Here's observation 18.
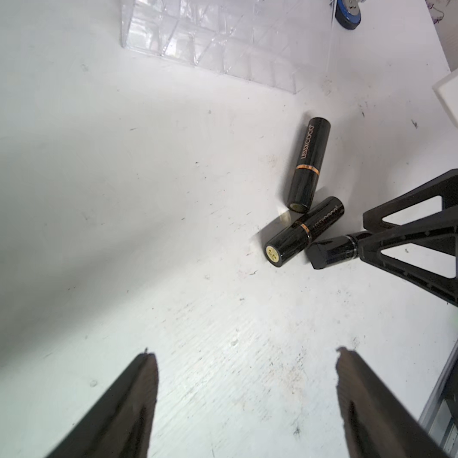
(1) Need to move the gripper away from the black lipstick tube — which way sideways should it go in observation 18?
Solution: left
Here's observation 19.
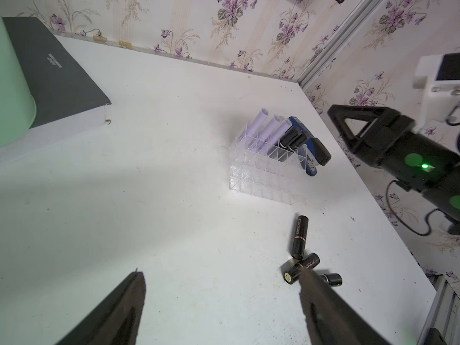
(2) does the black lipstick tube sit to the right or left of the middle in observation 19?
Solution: right
